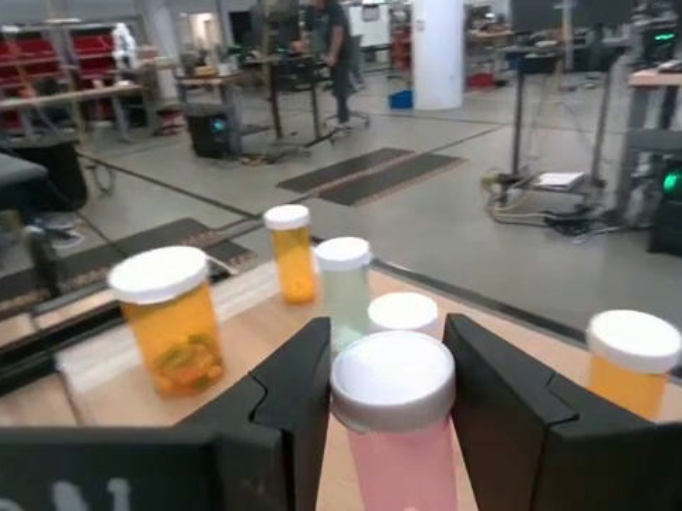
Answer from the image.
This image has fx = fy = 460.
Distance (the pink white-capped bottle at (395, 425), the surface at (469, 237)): 267cm
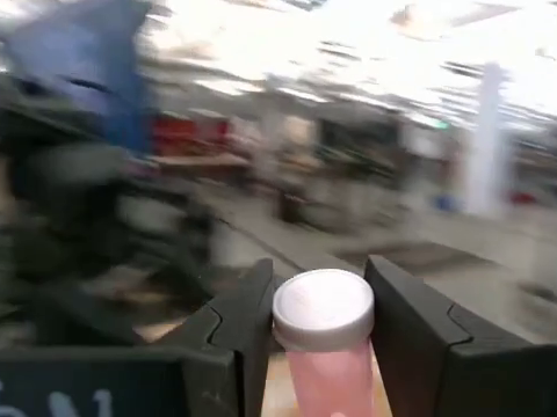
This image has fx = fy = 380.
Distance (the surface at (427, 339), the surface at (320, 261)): 366cm
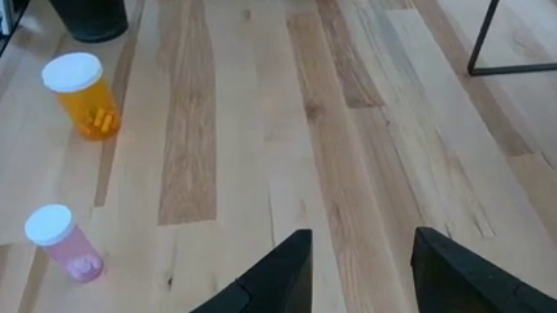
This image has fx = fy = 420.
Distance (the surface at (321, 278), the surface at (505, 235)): 15cm
